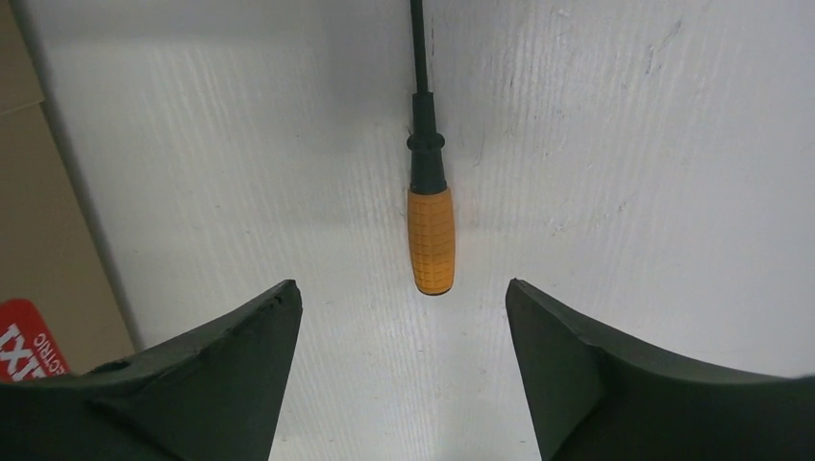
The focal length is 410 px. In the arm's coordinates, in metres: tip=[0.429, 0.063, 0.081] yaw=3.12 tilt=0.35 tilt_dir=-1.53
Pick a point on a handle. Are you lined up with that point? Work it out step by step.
Handle: pixel (431, 241)
Spot straight below the gripper: (407, 222)
Error right in the image: about 0.010 m
Error up in the image: about -0.008 m
Image right, in the arm's axes = (cos(yaw), sin(yaw)) = (cos(3.12), sin(3.12)) = (-1.000, 0.022)
Image up, in the arm's axes = (-sin(yaw), cos(yaw)) = (-0.022, -1.000)
Move = error right * image right + error up * image up = 0.010 * (-1.000, 0.022) + (-0.008) * (-0.022, -1.000) = (-0.010, 0.008) m
Target = tip + move = (0.429, 0.063) + (-0.010, 0.008) = (0.419, 0.071) m
Distance to move = sqrt((-0.010)^2 + 0.008^2) = 0.013 m
Lined up (within 0.02 m)? 0.013 < 0.02, so yes
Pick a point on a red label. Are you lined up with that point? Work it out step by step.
Red label: pixel (23, 336)
Spot straight below the gripper: (407, 222)
Error right in the image: about -0.154 m
Error up in the image: about -0.028 m
Image right, in the arm's axes = (cos(yaw), sin(yaw)) = (cos(3.12), sin(3.12)) = (-1.000, 0.022)
Image up, in the arm's axes = (-sin(yaw), cos(yaw)) = (-0.022, -1.000)
Move = error right * image right + error up * image up = -0.154 * (-1.000, 0.022) + (-0.028) * (-0.022, -1.000) = (0.155, 0.025) m
Target = tip + move = (0.429, 0.063) + (0.155, 0.025) = (0.584, 0.088) m
Distance to move = sqrt(0.155^2 + 0.025^2) = 0.157 m
Lined up (within 0.02 m)? 0.157 >= 0.02, so no
